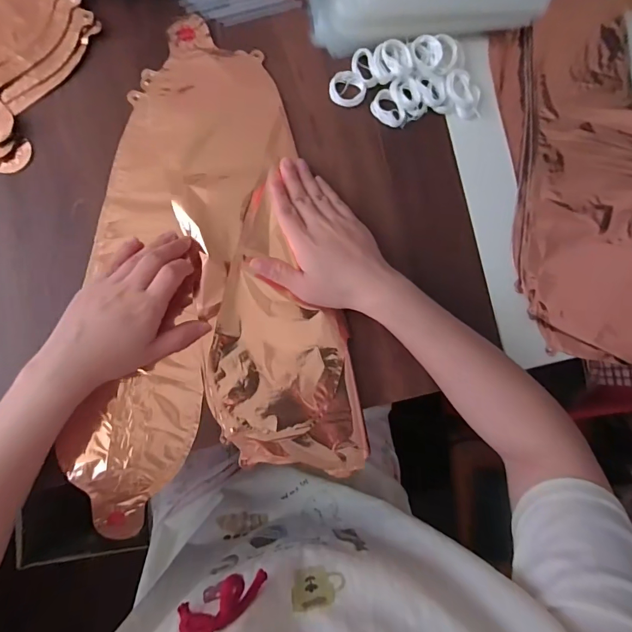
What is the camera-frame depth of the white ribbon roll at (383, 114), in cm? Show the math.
Opposite edges: (378, 91), (401, 127)
Actual span across the line of sight ≈ 4.2 cm
Span in the image = √((401 − 378)² + (127 − 91)²) = 43 px
Focal length ≈ 400 px
Depth = focal length × actual span ÷ span in the image = 400 × 4.2 ÷ 43 = 39.1 cm
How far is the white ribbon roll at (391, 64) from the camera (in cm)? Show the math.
Opposite edges: (391, 39), (391, 82)
Actual span across the line of sight ≈ 4.2 cm
Span in the image = 82 − 39 = 43 px
Depth = focal length × actual span ÷ span in the image = 400 × 4.2 ÷ 43 = 39.1 cm
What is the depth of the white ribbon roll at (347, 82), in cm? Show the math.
Opposite edges: (329, 89), (367, 89)
Actual span across the line of sight ≈ 3.7 cm
Span in the image = 367 − 329 = 38 px
Depth = focal length × actual span ÷ span in the image = 400 × 3.7 ÷ 38 = 38.9 cm
